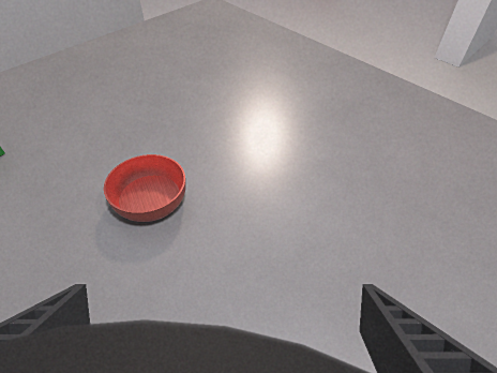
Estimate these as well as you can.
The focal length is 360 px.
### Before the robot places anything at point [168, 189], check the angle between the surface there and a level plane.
roughly 0°

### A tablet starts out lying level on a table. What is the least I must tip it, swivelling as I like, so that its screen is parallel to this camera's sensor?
roughly 42°

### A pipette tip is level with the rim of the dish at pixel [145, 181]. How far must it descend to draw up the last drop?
roughly 18 mm

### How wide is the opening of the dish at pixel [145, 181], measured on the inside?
roughly 58 mm

